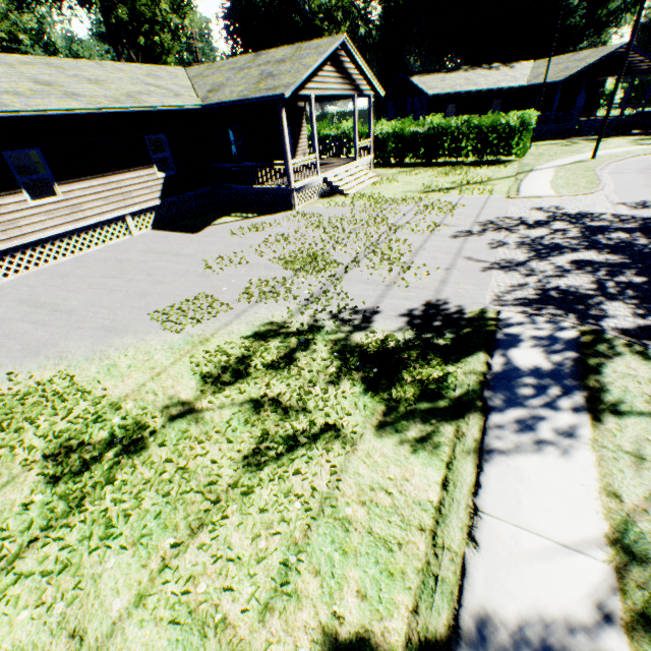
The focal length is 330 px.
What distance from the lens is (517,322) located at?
20.0ft

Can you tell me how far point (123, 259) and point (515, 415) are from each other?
12436 millimetres

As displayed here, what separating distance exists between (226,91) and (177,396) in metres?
14.8

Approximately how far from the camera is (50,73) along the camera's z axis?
1248cm

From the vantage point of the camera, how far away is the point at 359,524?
11.3ft

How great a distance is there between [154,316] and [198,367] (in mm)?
2678

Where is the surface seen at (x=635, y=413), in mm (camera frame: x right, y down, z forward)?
(3996, 1135, 4199)

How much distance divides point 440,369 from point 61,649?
5262 millimetres

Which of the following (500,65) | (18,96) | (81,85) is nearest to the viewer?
(18,96)

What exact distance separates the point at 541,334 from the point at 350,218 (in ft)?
30.9

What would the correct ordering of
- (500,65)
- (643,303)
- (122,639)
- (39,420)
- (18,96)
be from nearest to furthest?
(122,639) → (39,420) → (643,303) → (18,96) → (500,65)

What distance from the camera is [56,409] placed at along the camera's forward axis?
5.29 m

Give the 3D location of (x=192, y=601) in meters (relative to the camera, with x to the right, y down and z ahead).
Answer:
(-1.23, 2.55, 3.01)

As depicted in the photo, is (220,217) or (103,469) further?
(220,217)

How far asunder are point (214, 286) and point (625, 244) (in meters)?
11.2

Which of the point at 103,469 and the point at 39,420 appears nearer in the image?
the point at 103,469

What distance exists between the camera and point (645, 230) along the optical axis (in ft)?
31.5

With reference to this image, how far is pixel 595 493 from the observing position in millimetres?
3414

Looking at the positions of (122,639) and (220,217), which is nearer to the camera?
(122,639)

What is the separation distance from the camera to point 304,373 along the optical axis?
5.46 meters

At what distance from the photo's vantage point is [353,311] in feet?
23.4

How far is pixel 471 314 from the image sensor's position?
21.6 ft

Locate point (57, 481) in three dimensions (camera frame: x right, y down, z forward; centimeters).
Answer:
(-344, 200, 418)
